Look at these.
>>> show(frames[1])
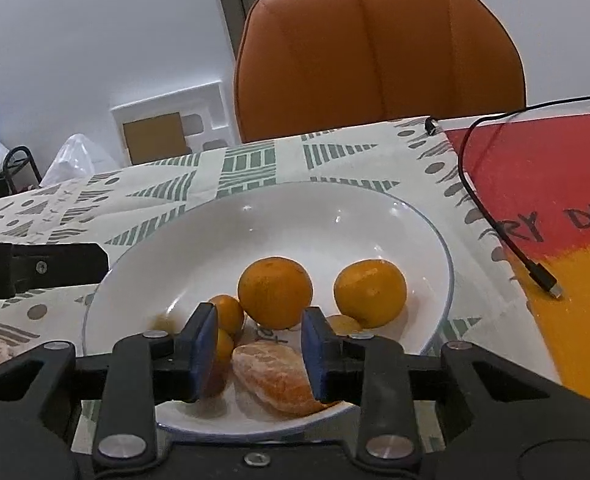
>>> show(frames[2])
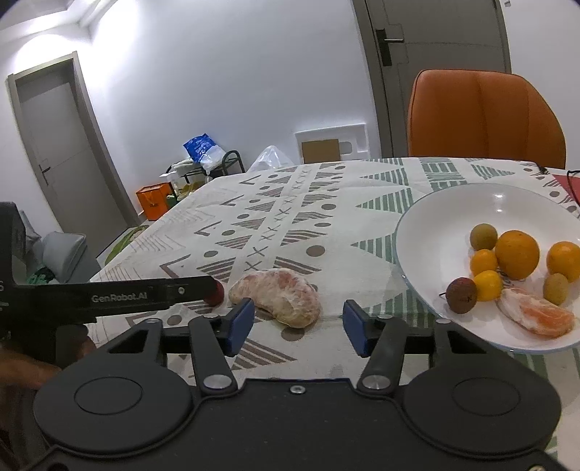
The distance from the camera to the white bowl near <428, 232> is 228 millimeters.
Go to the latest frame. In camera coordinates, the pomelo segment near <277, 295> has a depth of 223 millimeters.
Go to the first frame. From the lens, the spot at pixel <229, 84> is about 1639 millimeters away.
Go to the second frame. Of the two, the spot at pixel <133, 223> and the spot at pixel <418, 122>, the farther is the spot at pixel <133, 223>.
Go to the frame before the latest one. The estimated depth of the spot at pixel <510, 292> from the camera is 234 millimeters.
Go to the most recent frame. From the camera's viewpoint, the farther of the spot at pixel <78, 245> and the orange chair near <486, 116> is the spot at pixel <78, 245>.
